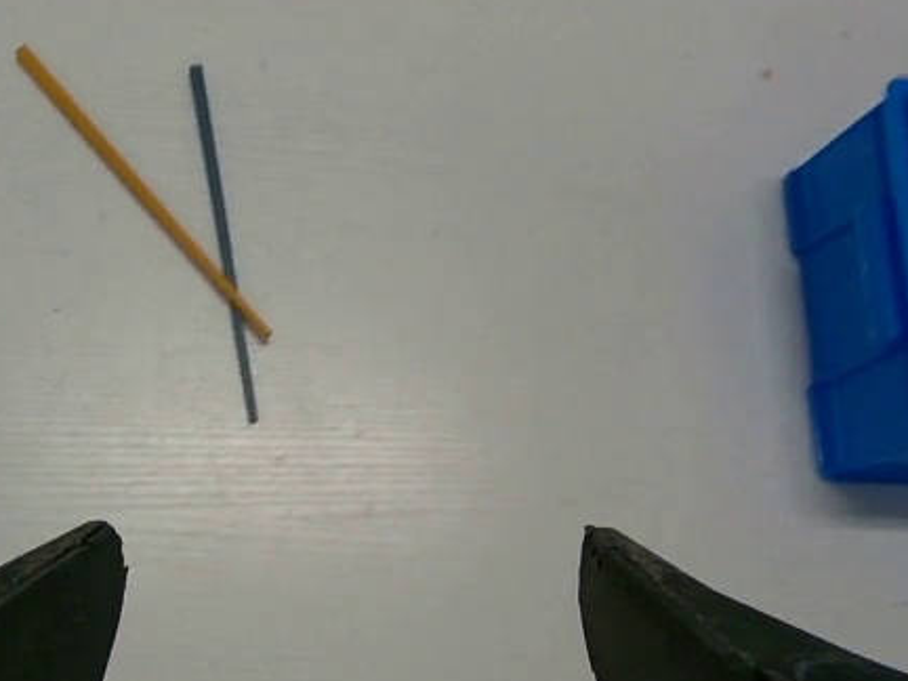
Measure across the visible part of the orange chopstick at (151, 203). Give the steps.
Actual span ≈ 18.8 cm
Edge pixels: (18, 48), (268, 338)
Apparent span = sqrt((268 - 18)^2 + (338 - 48)^2) = 383 px
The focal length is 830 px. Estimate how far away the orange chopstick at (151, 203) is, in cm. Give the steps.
Depth = focal length * actual span / apparent span = 830 * 18.8 / 383 = 40.7 cm
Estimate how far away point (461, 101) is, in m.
0.453
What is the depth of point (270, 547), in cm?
38.0
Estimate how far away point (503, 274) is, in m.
0.436
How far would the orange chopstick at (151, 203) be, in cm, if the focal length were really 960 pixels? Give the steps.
Depth = focal length * actual span / apparent span = 960 * 18.8 / 383 = 47.1 cm
